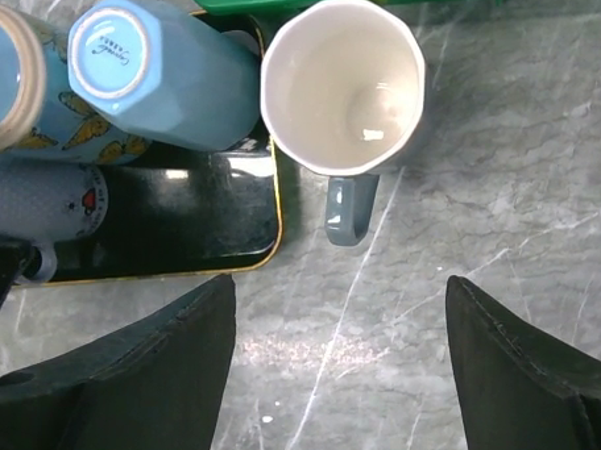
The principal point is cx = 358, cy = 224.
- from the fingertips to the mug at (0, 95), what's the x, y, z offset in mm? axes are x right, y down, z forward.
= -190, -90, 132
